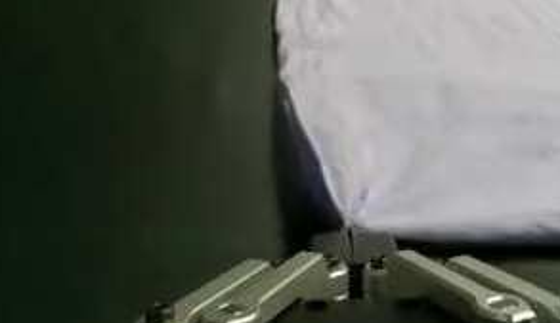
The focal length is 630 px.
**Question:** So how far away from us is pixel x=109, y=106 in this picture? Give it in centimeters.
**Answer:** 28.8

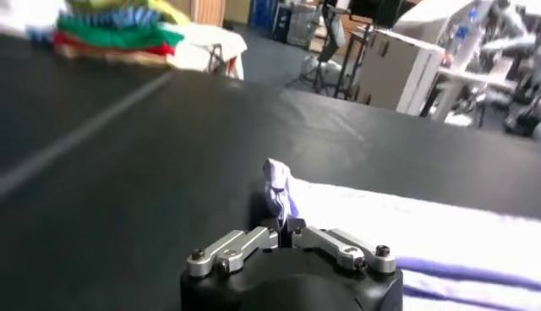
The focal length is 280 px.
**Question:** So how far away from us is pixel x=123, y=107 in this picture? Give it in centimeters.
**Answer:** 44.5

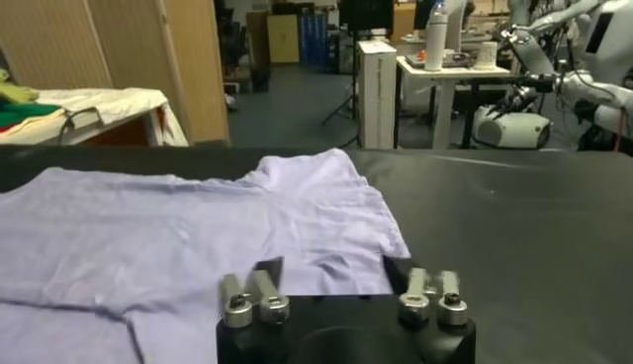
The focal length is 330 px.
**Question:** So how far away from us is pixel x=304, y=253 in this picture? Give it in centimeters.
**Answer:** 32.6

